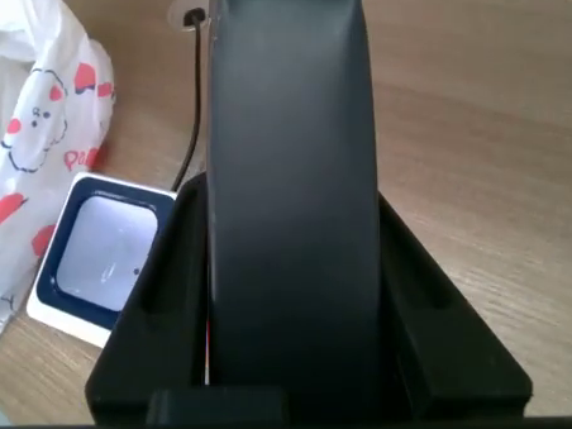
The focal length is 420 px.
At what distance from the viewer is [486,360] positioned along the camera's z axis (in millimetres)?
75

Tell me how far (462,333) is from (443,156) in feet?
0.775

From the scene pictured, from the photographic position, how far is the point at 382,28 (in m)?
0.349

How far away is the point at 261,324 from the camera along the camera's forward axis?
85mm

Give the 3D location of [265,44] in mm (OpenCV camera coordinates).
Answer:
(-5, -36, 87)

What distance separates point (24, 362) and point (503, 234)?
0.333 meters

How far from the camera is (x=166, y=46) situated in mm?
398

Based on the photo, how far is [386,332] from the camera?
0.295 ft

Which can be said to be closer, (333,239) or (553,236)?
(333,239)

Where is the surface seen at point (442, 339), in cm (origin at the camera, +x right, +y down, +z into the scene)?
(2.8, 2.3, 7.9)

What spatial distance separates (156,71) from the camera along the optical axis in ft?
1.266

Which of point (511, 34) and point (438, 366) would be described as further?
point (511, 34)

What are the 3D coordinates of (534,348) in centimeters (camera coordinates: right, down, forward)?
(13.5, 7.4, 24.4)

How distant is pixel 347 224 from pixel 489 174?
9.18 inches

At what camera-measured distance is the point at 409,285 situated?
0.310ft

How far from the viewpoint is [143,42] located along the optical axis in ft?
1.335

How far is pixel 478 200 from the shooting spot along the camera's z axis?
28.1cm

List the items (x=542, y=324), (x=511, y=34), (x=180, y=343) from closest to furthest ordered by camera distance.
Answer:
(x=180, y=343) → (x=542, y=324) → (x=511, y=34)

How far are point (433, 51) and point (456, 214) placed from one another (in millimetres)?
136

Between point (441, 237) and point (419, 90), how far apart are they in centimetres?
11.6

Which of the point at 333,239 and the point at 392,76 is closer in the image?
the point at 333,239

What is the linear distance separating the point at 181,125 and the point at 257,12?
0.922ft

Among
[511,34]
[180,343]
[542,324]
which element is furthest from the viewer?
[511,34]
